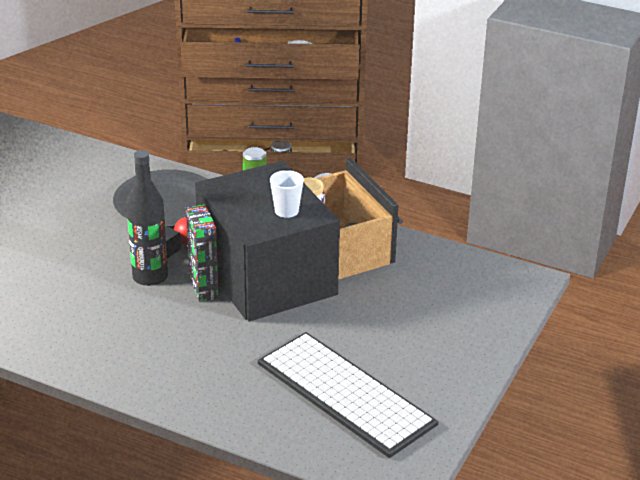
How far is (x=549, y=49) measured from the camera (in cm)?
391.5

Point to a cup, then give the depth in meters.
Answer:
(286, 192), 2.657 meters

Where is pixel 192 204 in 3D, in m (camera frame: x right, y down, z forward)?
(-0.293, -0.082, 3.070)

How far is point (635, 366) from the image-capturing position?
12.830 feet

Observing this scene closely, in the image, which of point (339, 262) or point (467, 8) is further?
point (467, 8)

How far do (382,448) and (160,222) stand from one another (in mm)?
693

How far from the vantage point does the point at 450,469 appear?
2.381 meters

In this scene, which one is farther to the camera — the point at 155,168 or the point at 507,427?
the point at 507,427

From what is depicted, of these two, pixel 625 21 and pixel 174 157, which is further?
pixel 174 157

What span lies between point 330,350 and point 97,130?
2.592 meters

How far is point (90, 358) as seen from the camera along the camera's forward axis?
262.0cm

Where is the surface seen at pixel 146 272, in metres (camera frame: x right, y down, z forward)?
(-0.363, 0.068, 2.798)

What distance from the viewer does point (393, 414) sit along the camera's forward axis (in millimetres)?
2475

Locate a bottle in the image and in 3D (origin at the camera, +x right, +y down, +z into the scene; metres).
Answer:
(146, 226), at (-0.355, -0.028, 2.732)

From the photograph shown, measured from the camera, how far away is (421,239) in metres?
2.973

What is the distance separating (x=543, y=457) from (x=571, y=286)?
0.797m

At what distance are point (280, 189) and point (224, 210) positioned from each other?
0.139 m

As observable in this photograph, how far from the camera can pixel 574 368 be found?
3899mm

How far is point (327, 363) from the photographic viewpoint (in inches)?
102.17
